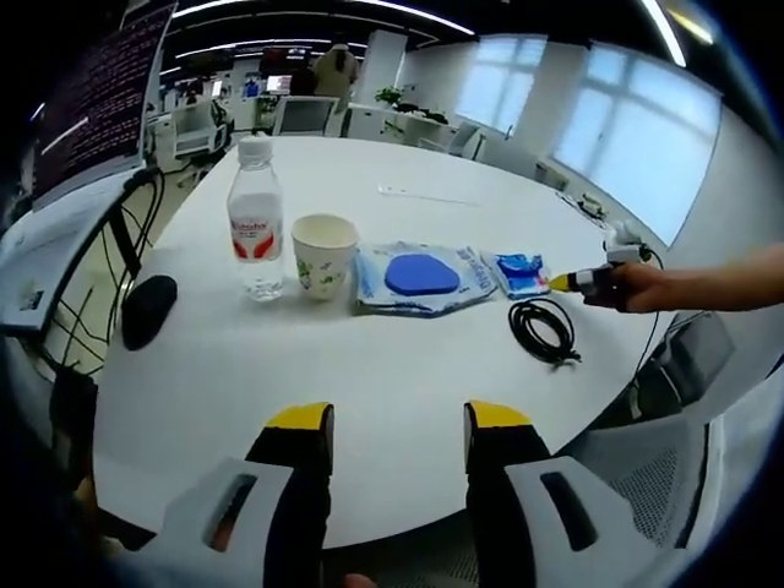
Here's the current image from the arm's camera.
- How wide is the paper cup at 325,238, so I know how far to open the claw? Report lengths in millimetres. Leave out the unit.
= 58
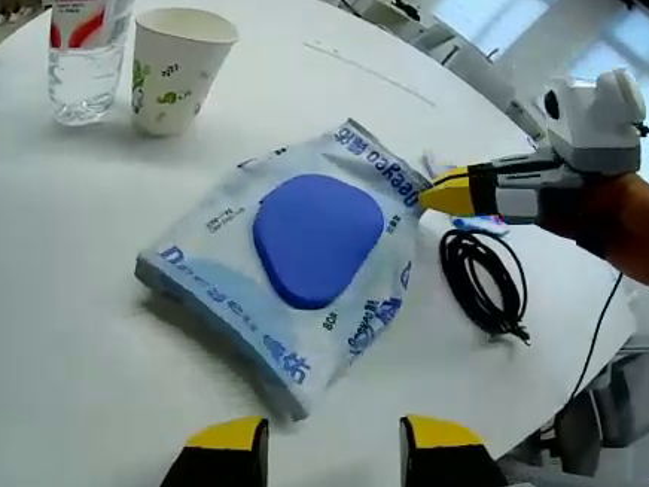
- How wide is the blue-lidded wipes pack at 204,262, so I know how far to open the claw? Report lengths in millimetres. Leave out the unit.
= 133
